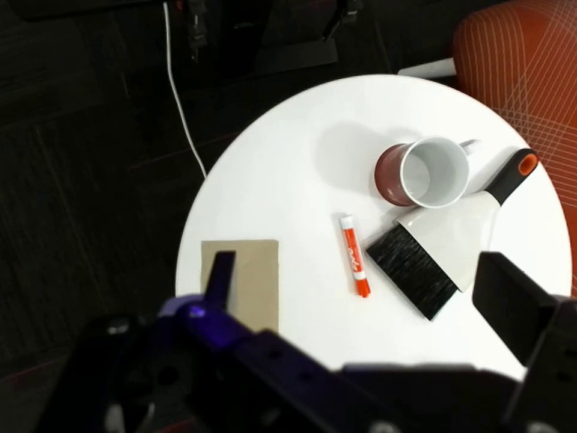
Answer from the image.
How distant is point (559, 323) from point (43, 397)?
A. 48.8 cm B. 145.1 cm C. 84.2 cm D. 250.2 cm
B
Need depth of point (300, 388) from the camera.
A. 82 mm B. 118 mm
A
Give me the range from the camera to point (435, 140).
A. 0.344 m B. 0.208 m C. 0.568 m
C
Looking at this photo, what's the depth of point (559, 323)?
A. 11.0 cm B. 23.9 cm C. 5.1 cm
A
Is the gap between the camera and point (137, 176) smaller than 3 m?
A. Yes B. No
A
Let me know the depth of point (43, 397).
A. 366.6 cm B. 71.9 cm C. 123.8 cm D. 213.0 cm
C
